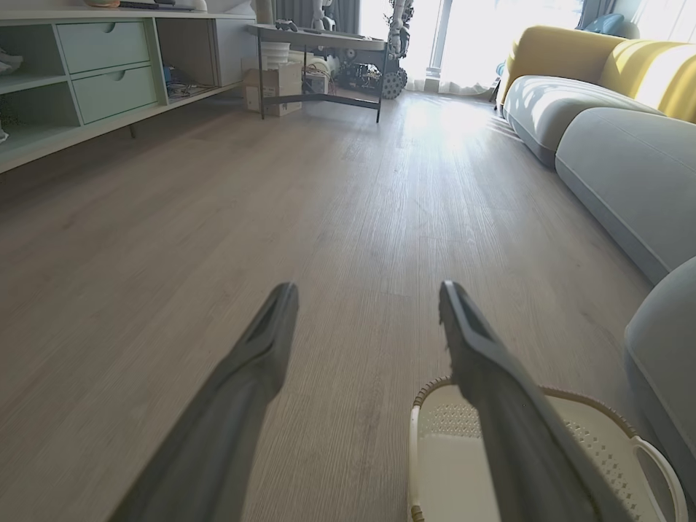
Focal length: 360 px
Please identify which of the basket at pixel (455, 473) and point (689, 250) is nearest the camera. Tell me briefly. The basket at pixel (455, 473).
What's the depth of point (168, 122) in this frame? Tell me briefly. 198.2 centimetres, roughly.
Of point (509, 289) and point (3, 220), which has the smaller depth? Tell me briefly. The closer one is point (509, 289).
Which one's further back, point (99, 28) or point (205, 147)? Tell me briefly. The more distant is point (205, 147).
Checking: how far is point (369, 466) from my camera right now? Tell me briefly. Its depth is about 53.3 centimetres.
